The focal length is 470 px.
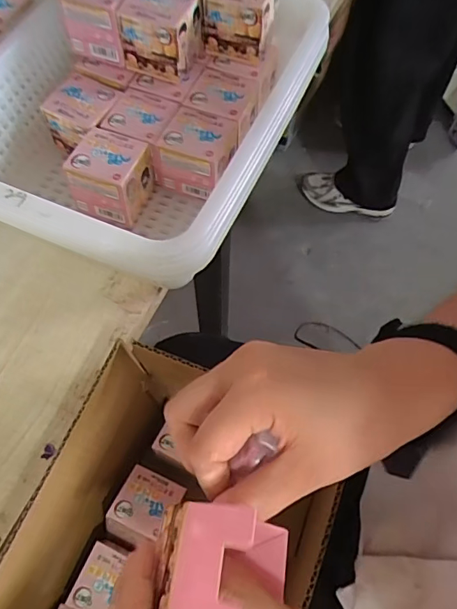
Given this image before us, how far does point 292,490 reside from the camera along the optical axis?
24.2cm

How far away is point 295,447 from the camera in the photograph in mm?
244

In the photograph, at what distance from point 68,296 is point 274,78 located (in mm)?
322

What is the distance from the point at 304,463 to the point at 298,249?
3.726 ft

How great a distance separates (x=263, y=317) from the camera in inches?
51.25

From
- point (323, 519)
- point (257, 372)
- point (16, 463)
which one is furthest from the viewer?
point (16, 463)

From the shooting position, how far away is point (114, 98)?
472 millimetres

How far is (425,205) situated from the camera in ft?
4.696

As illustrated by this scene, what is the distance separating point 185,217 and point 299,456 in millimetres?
300

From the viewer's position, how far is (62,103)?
46.5cm

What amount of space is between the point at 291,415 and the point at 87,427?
218 millimetres

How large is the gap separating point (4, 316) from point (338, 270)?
3.364 feet

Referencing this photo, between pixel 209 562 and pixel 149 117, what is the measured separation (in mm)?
389

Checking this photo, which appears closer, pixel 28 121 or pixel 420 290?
pixel 28 121

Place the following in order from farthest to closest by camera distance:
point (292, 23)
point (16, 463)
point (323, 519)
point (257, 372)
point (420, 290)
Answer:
point (420, 290), point (292, 23), point (16, 463), point (323, 519), point (257, 372)

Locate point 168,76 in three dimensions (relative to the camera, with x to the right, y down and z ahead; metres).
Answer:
(-0.059, -0.227, 0.471)

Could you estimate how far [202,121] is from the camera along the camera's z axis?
1.491ft

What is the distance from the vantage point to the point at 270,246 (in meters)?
1.331

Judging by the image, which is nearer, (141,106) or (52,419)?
(52,419)

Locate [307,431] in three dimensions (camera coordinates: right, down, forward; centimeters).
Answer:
(4.1, 6.5, 24.3)

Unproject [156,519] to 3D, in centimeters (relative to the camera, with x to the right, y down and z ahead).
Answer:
(-6.9, 20.7, 45.7)

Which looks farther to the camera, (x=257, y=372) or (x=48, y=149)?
(x=48, y=149)

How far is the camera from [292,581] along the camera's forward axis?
31.3 centimetres
